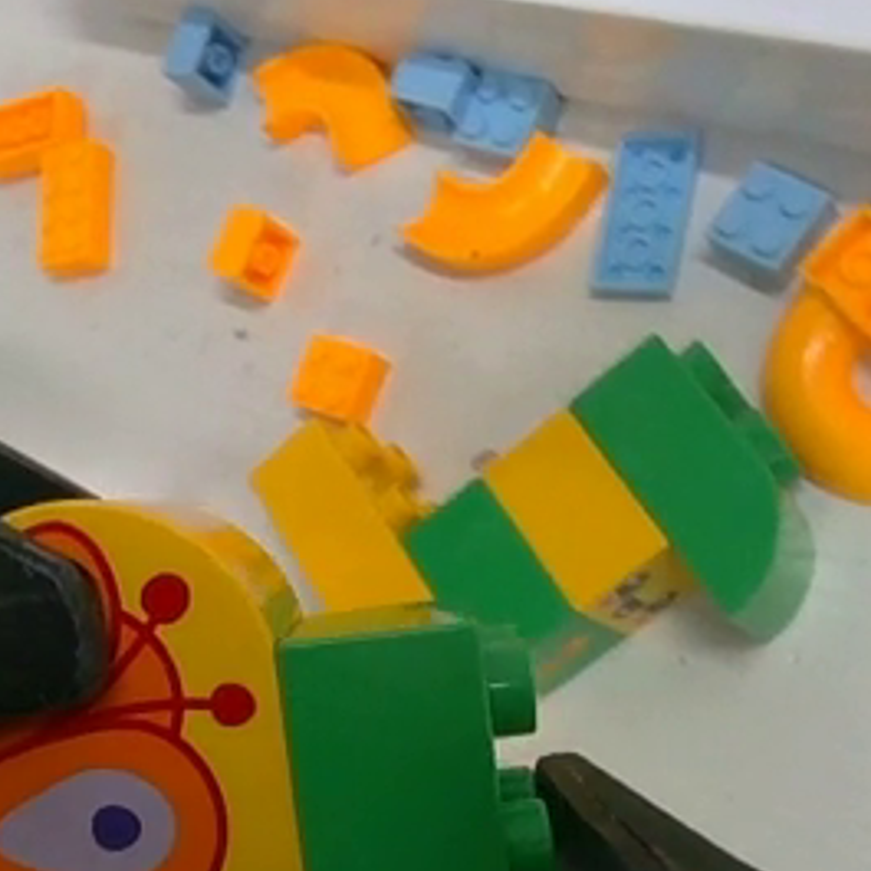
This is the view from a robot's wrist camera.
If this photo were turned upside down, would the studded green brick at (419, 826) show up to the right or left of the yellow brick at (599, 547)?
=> Right
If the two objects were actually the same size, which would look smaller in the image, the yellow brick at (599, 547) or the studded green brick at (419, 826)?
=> The yellow brick
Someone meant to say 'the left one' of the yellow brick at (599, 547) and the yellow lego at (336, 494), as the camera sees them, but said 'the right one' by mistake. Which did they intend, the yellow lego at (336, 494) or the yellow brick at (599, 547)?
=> The yellow lego
